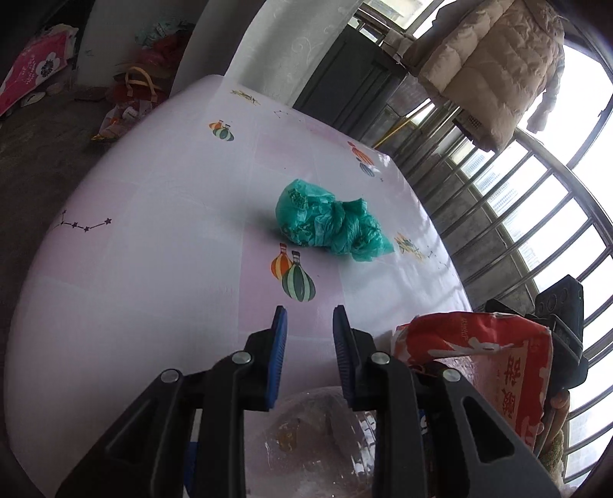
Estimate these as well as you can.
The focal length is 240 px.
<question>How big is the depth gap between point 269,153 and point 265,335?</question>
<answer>about 0.187 m</answer>
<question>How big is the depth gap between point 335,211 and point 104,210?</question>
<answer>about 0.079 m</answer>
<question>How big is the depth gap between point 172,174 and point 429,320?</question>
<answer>about 0.058 m</answer>
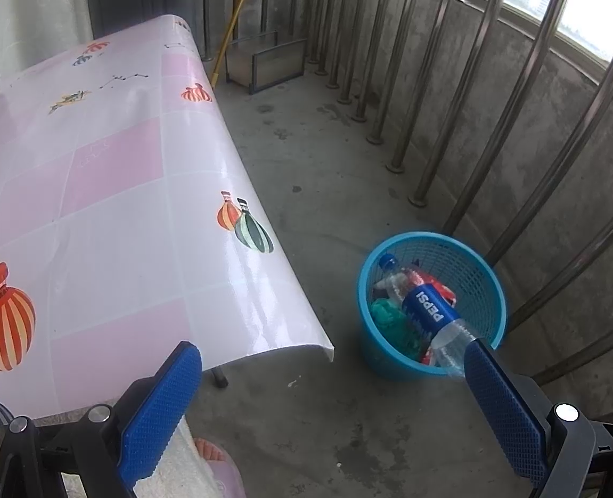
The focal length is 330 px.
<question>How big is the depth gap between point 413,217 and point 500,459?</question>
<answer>about 0.381 m</answer>
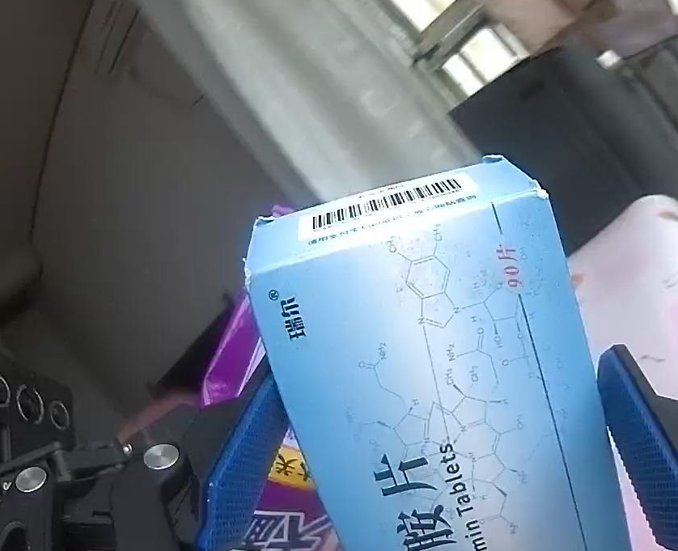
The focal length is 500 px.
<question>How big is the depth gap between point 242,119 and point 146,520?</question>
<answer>about 1.041 m</answer>
